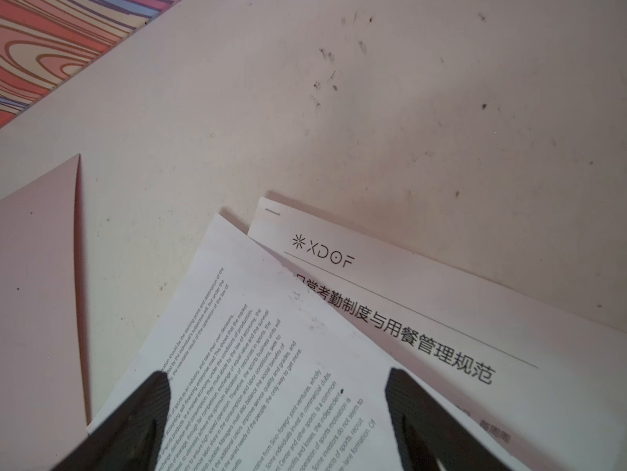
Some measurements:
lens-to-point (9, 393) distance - 249mm
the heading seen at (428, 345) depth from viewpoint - 162mm
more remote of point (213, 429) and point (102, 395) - Point (102, 395)
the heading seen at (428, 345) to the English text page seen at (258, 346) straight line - 108mm
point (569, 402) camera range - 145mm
